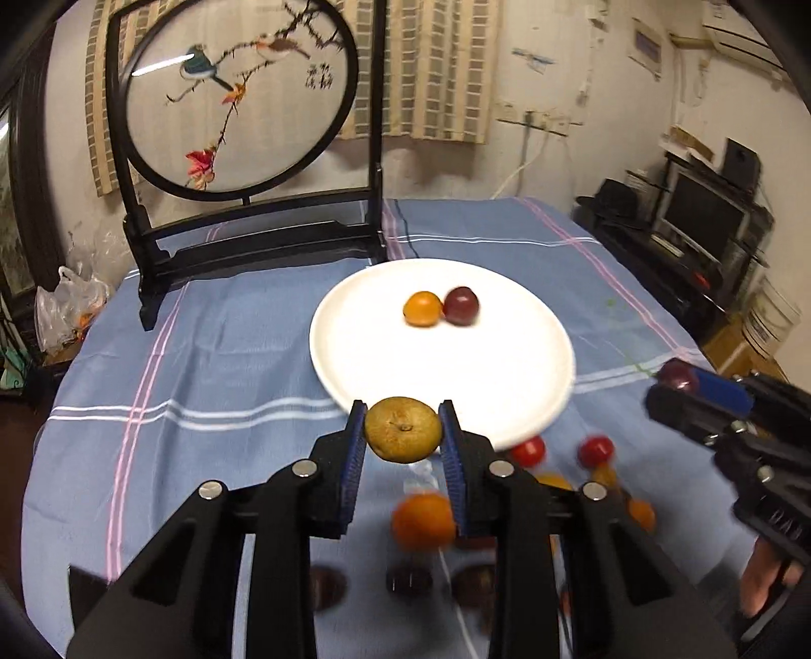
In the image, should the yellow-brown round fruit at [402, 428] move up or down to reach the dark red fruit at [462, 306]?

up

Which way along the image's horizontal axis does the white plate at [385, 356] need to go to meet the round embroidered bird screen? Reply with left or right.

left

To reach the round embroidered bird screen, does the yellow-brown round fruit at [402, 428] need to go left or right, judging by the image?

left

Against the small orange fruit at [422, 308], is the round embroidered bird screen positioned right or left in this shot?

left

If the robot picked up the dark red fruit at [462, 306], would it need to carry it left or right to reach the round embroidered bird screen?

left

Does the width of the dark red fruit at [462, 306] fall short of 2 centimeters? Answer yes or no.

no

